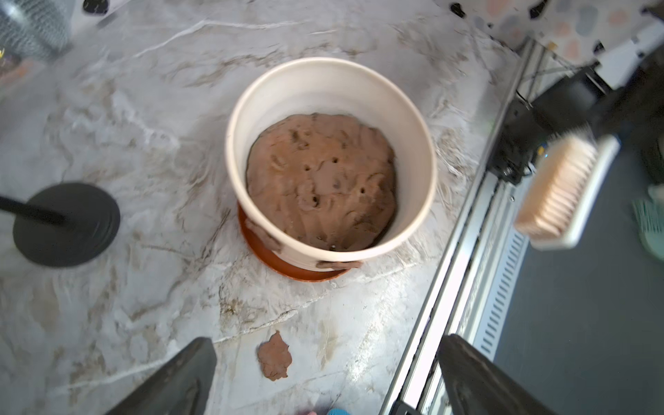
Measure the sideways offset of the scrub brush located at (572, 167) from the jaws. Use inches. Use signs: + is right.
7.7
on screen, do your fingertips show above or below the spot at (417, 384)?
Above
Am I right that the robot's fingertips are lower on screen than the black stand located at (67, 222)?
Yes
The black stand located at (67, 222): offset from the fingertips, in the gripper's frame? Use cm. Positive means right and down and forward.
[-34.0, 5.6, 20.7]
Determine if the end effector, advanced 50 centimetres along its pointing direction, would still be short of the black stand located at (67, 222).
No
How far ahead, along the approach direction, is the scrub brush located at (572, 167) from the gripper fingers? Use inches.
4.7
